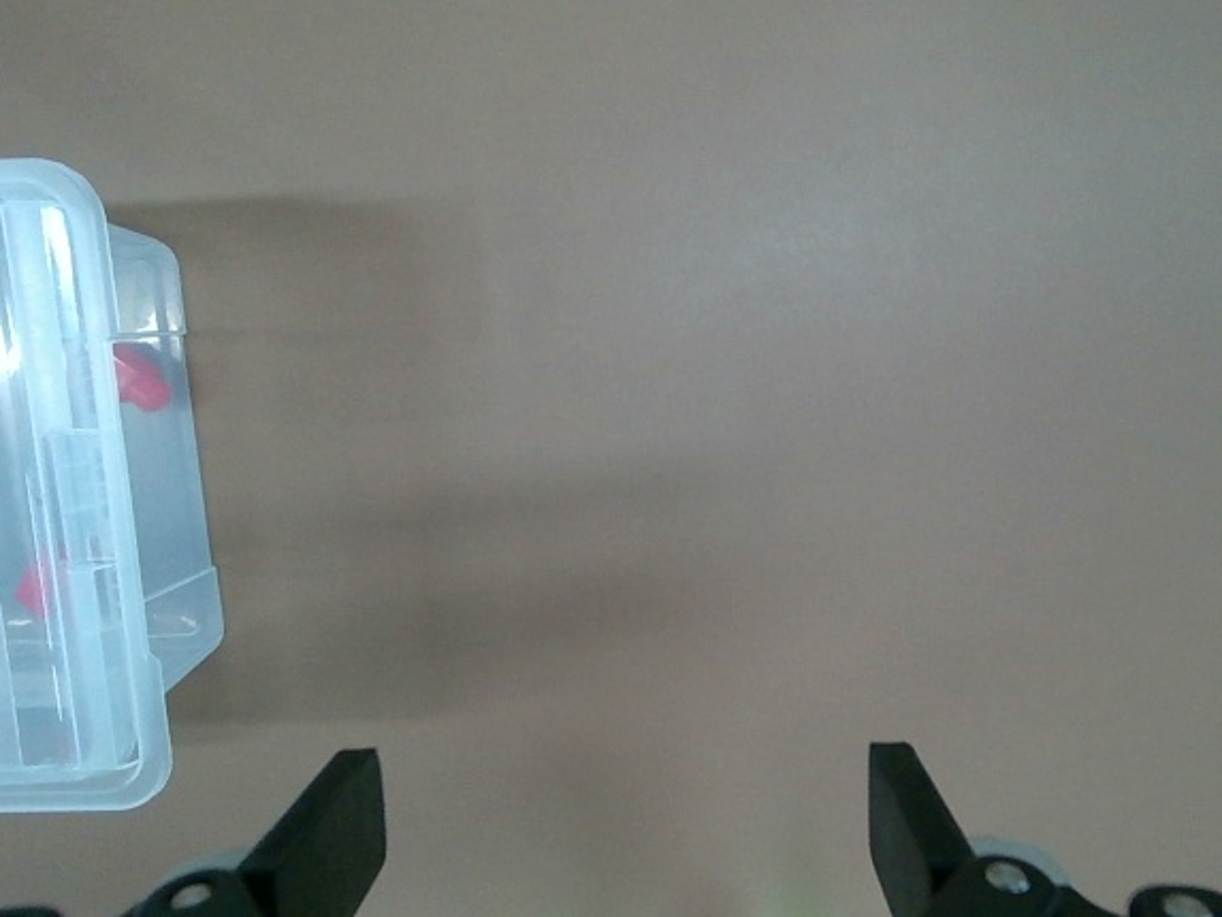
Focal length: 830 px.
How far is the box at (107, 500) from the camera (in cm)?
52.2
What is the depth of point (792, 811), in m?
0.698
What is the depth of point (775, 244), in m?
0.629
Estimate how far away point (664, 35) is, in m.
0.609
